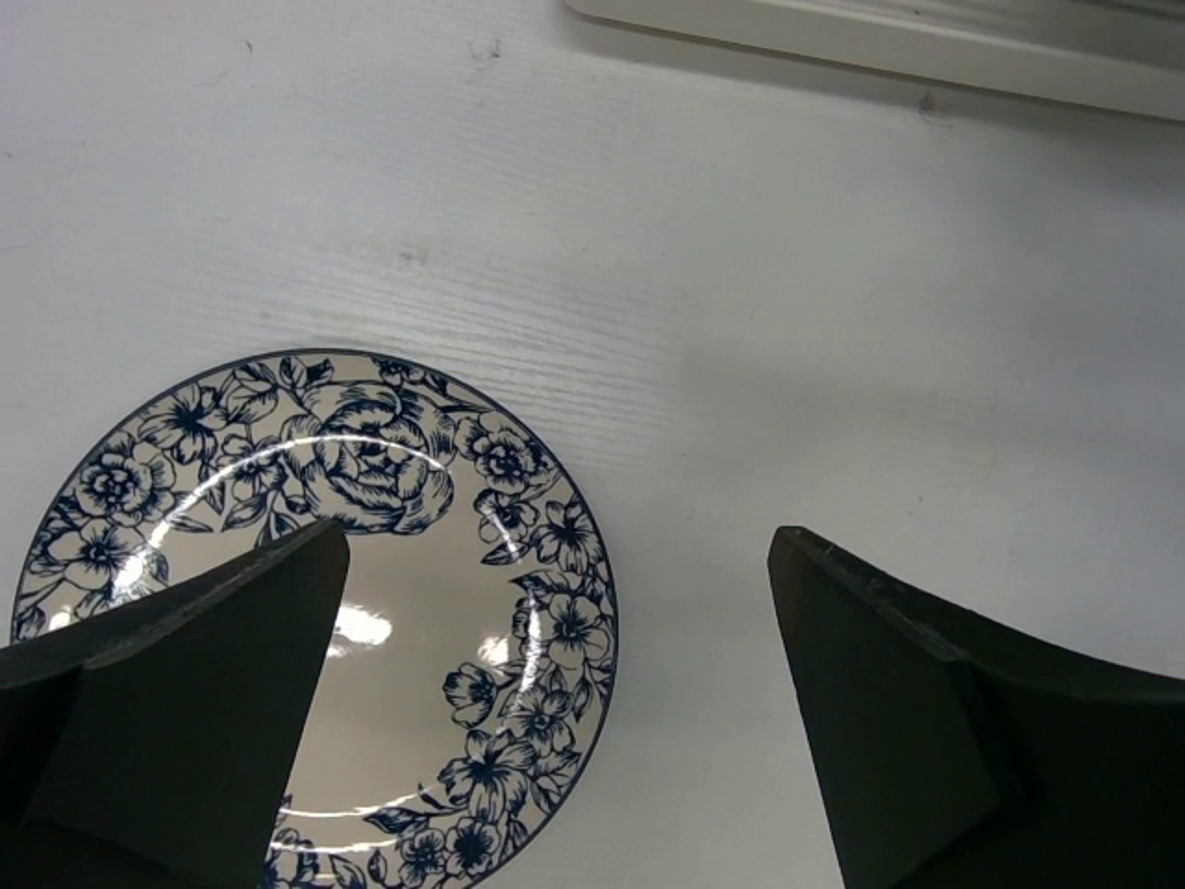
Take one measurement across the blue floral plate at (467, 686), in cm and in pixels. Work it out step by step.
Physical size ≈ 21.1 cm
Edge pixels: (143, 408), (553, 812)
Size in pixels = √((553 − 143)² + (812 − 408)²) = 576 px
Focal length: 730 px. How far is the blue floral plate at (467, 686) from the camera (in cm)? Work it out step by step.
Depth = focal length × physical size / size in pixels = 730 × 21.1 / 576 = 26.7 cm
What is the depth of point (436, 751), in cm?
28.5
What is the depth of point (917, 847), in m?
0.090
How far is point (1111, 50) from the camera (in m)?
0.280
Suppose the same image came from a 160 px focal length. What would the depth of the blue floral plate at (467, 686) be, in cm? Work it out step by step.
Depth = focal length × physical size / size in pixels = 160 × 21.1 / 576 = 5.9 cm
